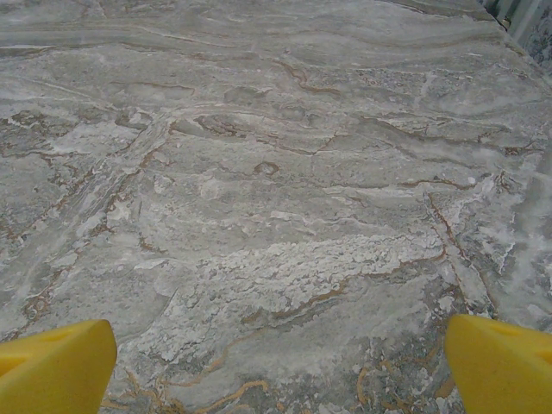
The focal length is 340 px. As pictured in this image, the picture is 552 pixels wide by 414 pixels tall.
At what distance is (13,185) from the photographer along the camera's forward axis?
198 mm

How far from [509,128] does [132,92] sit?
274mm

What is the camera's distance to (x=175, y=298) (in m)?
0.156

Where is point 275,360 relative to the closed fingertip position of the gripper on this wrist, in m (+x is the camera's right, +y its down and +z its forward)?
(-0.002, 0.029, 0.047)

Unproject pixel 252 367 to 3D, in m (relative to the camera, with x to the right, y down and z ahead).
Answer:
(-0.010, 0.066, 0.138)

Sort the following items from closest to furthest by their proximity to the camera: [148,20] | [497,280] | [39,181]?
[497,280] < [39,181] < [148,20]

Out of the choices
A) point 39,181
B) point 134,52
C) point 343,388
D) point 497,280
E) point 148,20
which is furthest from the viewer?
point 148,20

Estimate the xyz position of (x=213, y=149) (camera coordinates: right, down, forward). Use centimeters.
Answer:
(-4.1, -3.7, 21.7)

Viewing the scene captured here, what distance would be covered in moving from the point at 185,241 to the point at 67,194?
80 millimetres

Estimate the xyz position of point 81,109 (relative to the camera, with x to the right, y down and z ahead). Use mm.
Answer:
(-141, -70, 241)

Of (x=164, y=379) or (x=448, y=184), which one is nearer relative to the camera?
(x=164, y=379)

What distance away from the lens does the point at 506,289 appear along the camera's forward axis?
0.526 ft

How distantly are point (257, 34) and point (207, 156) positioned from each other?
16.3 cm

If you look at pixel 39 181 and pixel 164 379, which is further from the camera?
pixel 39 181

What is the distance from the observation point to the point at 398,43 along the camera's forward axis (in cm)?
30.3

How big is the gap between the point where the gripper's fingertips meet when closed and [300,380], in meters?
0.056

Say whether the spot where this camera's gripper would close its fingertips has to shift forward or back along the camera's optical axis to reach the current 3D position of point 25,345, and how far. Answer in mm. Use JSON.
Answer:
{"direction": "back", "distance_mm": 18}

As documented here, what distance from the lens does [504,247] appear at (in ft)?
0.570

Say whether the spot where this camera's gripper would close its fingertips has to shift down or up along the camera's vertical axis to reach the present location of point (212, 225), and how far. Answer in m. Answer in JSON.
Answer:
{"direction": "up", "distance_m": 0.026}

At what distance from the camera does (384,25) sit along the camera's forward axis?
324 mm

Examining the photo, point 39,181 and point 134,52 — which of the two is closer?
point 39,181

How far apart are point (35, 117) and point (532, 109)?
359mm

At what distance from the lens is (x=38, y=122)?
0.233m

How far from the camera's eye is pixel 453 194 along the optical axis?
19.5 centimetres

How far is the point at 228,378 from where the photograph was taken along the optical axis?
136mm

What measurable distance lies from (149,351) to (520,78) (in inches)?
12.89

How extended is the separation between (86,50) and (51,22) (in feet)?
0.240
